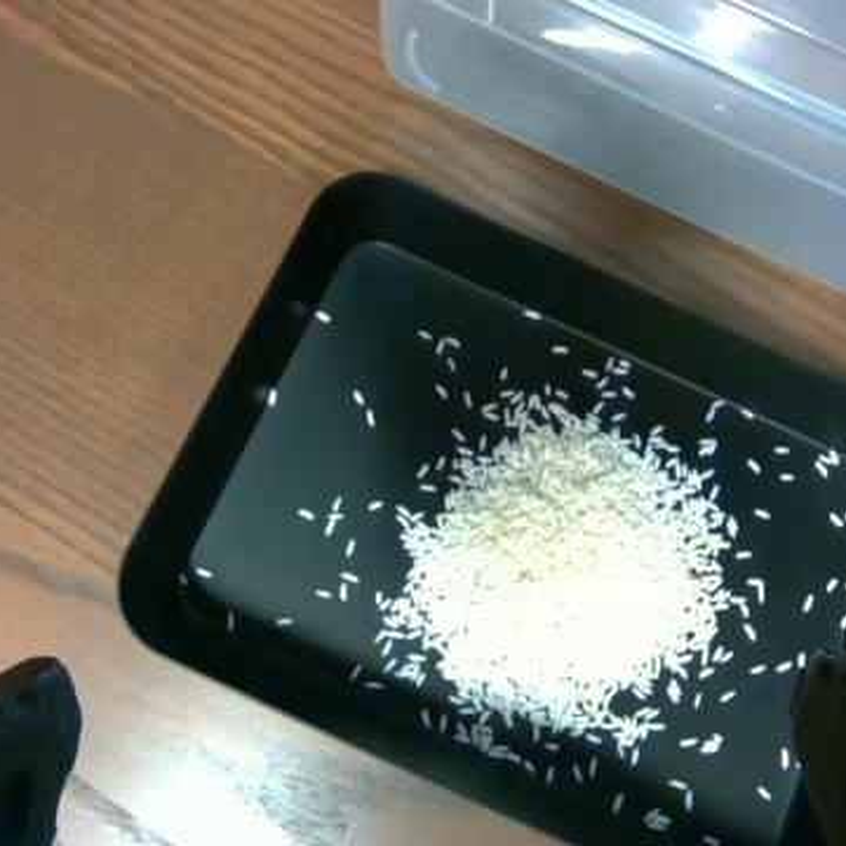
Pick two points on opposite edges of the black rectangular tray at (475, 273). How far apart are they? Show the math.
True span: about 24.5 cm
Edges: (218, 388), (792, 652)
Span in the image = sqrt((792 - 218)^2 + (652 - 388)^2) = 632 px
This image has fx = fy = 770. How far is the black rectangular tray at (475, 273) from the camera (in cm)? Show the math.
Distance from the camera = focal length * true span / span in the image = 770 * 24.5 / 632 = 29.8 cm
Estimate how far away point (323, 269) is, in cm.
30.9
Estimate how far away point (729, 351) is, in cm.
29.9
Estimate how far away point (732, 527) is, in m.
0.306
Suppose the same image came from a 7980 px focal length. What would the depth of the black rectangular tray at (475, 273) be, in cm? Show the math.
Distance from the camera = focal length * true span / span in the image = 7980 * 24.5 / 632 = 309.4 cm
